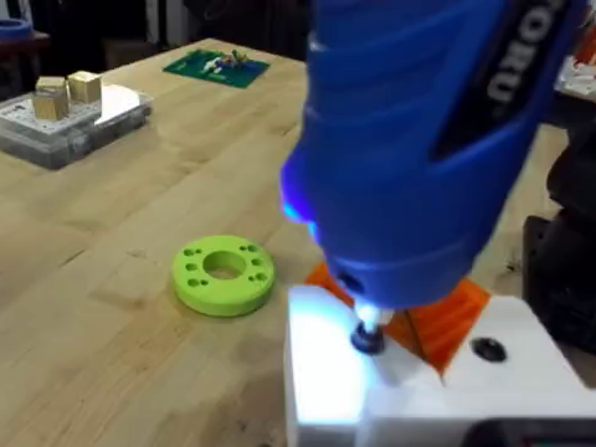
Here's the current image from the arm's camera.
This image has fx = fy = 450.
> Give me the range from the camera to point (x=558, y=323).
41.2 cm
> point (x=222, y=112) or point (x=76, y=333) nearer to camera
point (x=76, y=333)
> What distance is there between point (x=142, y=291) and point (x=222, y=112)?
39.0 cm
> Is the separation between point (x=571, y=350) and the camera under 80 cm? (Y/N)
Y
> Determine whether point (x=142, y=291) is positioned at a distance of less than 20 cm from the camera. (Y/N)
N
> Which is the closer of the two, point (x=591, y=359) or point (x=217, y=78)?
point (x=591, y=359)
